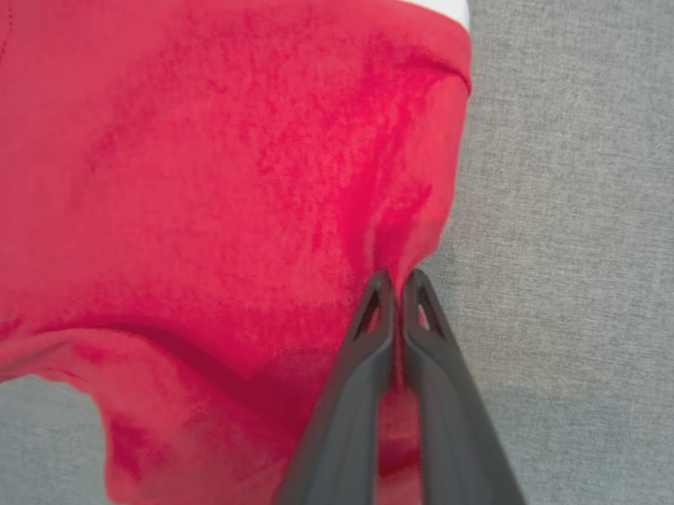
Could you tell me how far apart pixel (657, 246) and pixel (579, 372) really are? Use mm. 59 mm
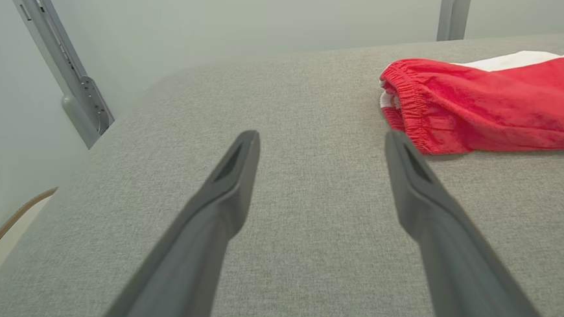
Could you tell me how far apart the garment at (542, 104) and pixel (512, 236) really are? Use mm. 118 mm
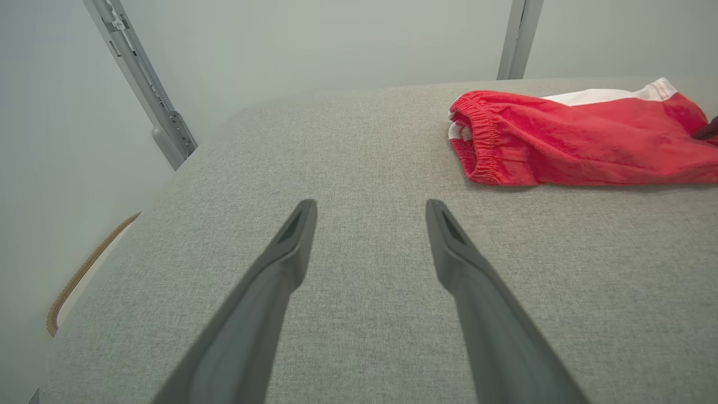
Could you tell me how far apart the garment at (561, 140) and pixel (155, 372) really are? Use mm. 350 mm
